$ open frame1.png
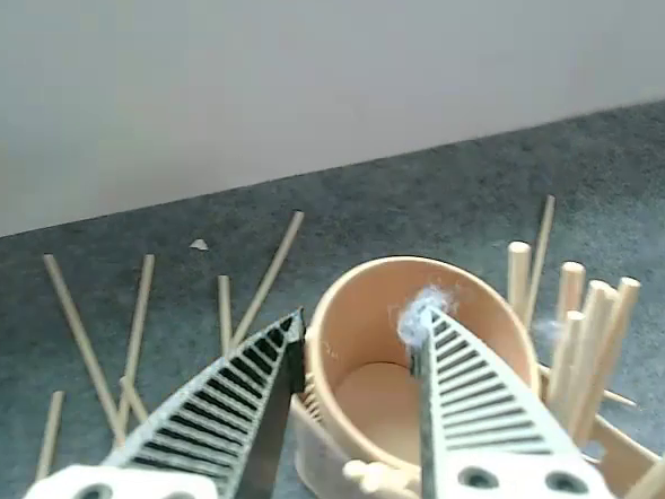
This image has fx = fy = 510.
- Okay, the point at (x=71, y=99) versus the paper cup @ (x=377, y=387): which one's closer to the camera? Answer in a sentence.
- Between the paper cup @ (x=377, y=387) and the point at (x=71, y=99), the nearer to the camera turns out to be the paper cup @ (x=377, y=387).
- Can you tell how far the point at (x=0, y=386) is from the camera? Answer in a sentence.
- From the viewpoint of this photo, the point at (x=0, y=386) is 33.3 cm away.
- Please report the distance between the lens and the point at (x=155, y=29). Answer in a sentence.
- The range from the camera to the point at (x=155, y=29) is 30.0 cm.
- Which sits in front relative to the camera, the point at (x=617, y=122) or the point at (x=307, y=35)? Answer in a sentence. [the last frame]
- Comparing how far the point at (x=617, y=122) and the point at (x=307, y=35) are from the camera, the nearer is the point at (x=307, y=35).
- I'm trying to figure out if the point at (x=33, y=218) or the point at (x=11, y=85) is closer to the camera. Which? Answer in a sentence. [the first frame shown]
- Of the point at (x=33, y=218) and the point at (x=11, y=85), the lower depth value goes to the point at (x=11, y=85).
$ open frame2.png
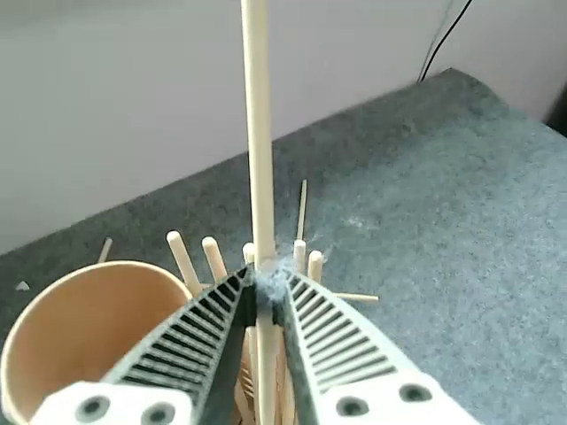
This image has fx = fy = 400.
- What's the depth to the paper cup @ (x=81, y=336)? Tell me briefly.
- The paper cup @ (x=81, y=336) is at a depth of 19.4 cm.
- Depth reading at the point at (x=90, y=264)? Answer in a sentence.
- Along the camera's viewing axis, the point at (x=90, y=264) is 39.0 cm out.
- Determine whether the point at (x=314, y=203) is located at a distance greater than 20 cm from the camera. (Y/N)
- Y
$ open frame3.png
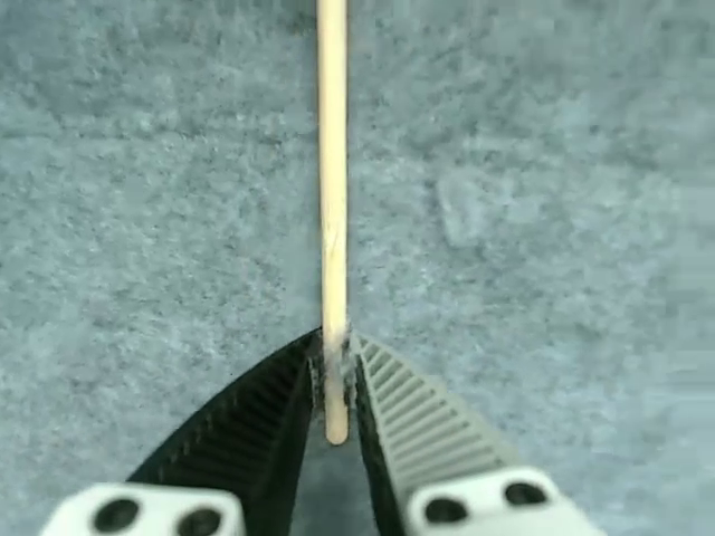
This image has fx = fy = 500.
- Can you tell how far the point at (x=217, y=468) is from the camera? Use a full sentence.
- The distance from the camera to the point at (x=217, y=468) comes out to 8.6 cm.
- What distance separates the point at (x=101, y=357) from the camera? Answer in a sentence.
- The camera is separated from the point at (x=101, y=357) by 15.2 cm.
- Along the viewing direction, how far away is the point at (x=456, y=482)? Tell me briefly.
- The point at (x=456, y=482) is at a depth of 7.8 cm.
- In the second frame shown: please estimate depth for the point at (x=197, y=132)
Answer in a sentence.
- Seen from the camera, the point at (x=197, y=132) lies at a depth of 43.3 cm.
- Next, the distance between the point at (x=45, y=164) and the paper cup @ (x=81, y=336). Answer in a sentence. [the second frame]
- Taking depth into account, the point at (x=45, y=164) and the paper cup @ (x=81, y=336) are 22.4 cm apart.
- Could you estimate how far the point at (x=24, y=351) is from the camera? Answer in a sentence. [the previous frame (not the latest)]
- Along the camera's viewing axis, the point at (x=24, y=351) is 16.0 cm out.
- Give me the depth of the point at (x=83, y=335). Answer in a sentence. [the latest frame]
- From where the picture was taken, the point at (x=83, y=335) is about 15.0 cm away.
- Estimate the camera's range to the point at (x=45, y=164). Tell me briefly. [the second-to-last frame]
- The depth of the point at (x=45, y=164) is 35.7 cm.
